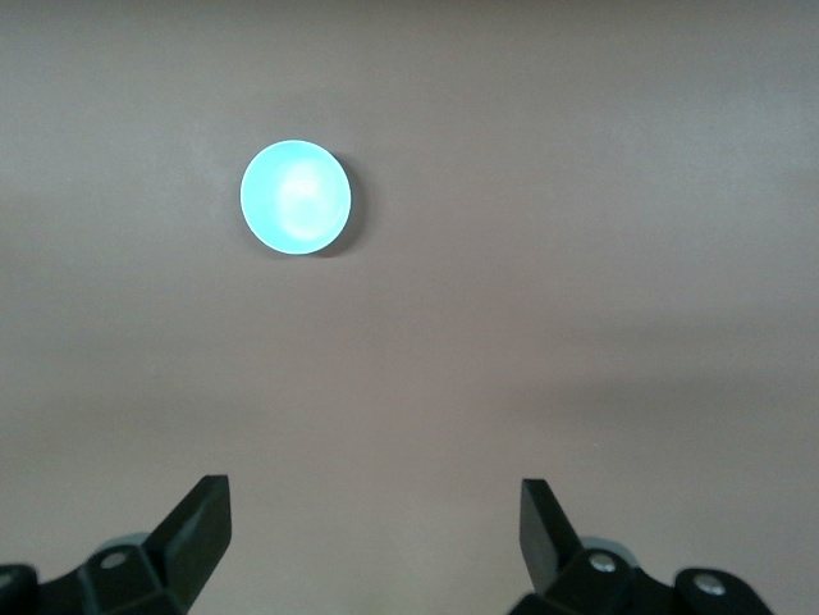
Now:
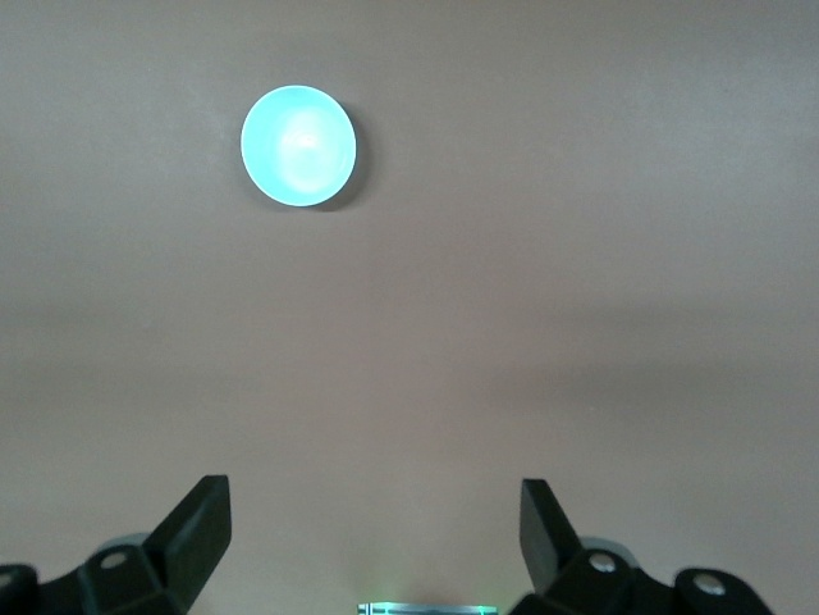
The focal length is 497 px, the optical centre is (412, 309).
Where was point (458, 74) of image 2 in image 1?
[448, 122]
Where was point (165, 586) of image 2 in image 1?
on the gripper
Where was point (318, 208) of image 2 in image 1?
[316, 254]
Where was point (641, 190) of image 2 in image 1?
[634, 226]
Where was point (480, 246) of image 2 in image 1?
[477, 286]
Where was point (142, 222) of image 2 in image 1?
[148, 273]
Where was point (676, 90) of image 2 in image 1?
[662, 128]
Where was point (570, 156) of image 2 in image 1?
[561, 196]
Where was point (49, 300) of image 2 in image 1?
[59, 351]
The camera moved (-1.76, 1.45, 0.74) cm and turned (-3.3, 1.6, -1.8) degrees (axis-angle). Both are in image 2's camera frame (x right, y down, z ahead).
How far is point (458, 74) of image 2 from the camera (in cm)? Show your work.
Same point in image 1: (448, 122)
Lens distortion: small
Without the rotation = (448, 122) rotated by (3.3, -1.6, 1.8) degrees = (441, 90)
Shift in x = 441 - 458 = -17 px
Pixels from centre = 441 - 412 = 29 px
Depth = (focal length · move right - pixels from centre · move ahead) / shift = (497 · (-1.76) - 29 · 0.74) / (-17) = (-874.72 - 21.46) / (-17) = -896.18 / (-17) = 52.7 cm
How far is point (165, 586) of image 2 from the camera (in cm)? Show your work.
Same point in image 1: it moves with the camera, so can't triangulate
Estimated depth ≈ 11.3 cm
